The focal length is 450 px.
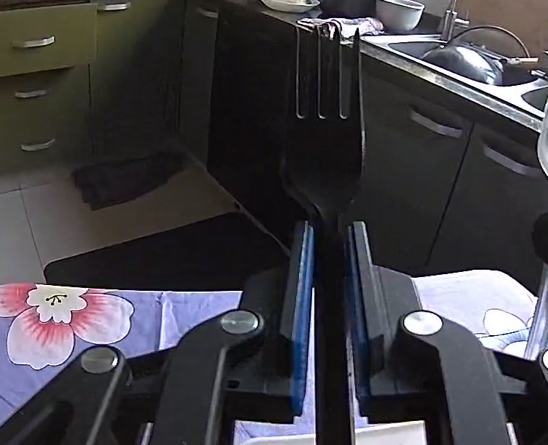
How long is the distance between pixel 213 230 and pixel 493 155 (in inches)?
43.79

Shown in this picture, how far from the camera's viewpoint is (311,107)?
138mm

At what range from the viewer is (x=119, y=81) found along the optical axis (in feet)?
5.41

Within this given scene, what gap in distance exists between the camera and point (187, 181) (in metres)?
1.92

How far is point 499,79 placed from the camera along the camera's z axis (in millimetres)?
978

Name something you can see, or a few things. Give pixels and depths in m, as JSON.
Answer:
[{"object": "black fork", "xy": [328, 160], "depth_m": 0.134}, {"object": "purple flowered cloth", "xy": [55, 320], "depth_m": 0.386}]

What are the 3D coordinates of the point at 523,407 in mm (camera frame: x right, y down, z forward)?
(44, 37, 69)

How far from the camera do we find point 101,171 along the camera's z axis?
1.83 m

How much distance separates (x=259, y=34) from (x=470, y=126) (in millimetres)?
745

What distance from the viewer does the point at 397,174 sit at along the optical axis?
999 mm

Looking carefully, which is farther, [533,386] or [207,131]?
[207,131]

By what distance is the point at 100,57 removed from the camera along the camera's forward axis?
5.047 feet

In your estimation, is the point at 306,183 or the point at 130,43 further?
the point at 130,43

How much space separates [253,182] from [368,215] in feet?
1.86

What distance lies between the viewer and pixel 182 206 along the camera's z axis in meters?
1.77

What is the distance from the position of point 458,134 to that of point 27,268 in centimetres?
138.0

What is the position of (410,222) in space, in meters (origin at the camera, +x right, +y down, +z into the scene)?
(0.318, 0.007, 1.018)

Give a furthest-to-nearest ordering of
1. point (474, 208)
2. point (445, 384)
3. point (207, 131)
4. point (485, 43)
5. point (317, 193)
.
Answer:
point (207, 131) → point (485, 43) → point (474, 208) → point (317, 193) → point (445, 384)
